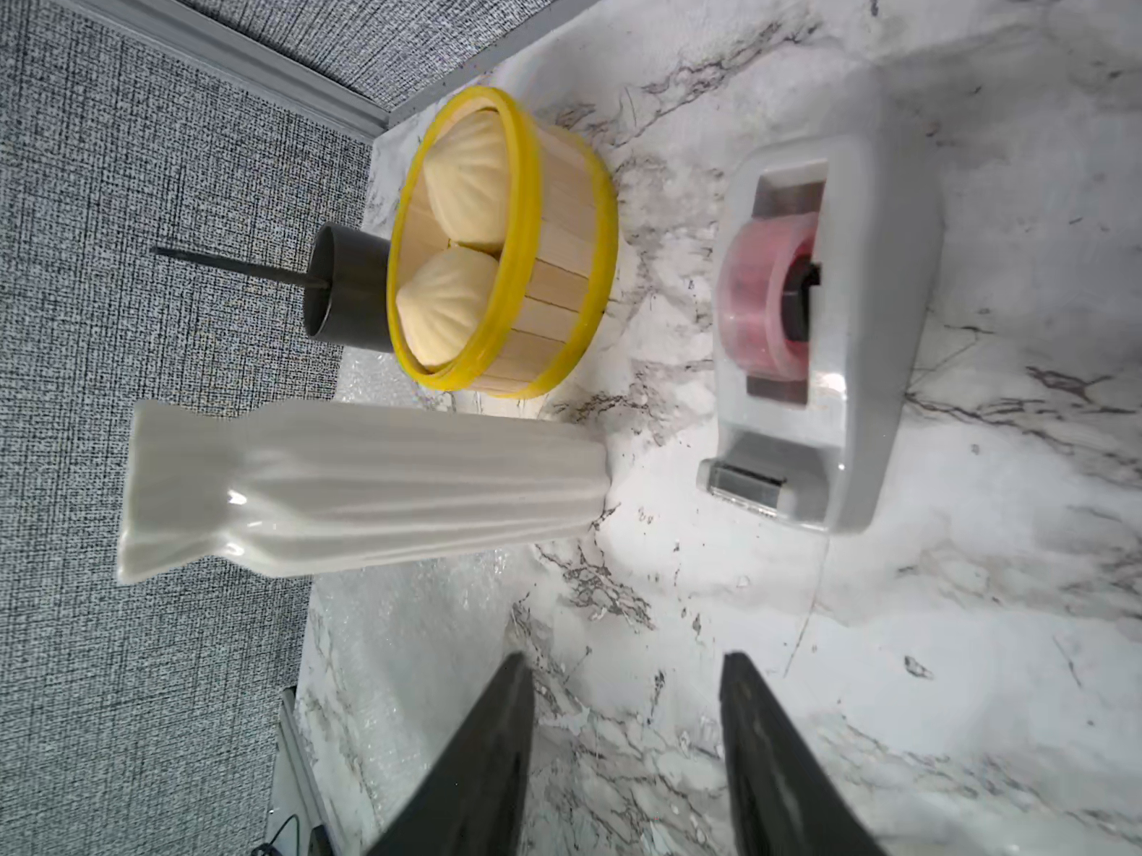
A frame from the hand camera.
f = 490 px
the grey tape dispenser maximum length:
16.2 centimetres.
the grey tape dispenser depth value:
14.3 centimetres.
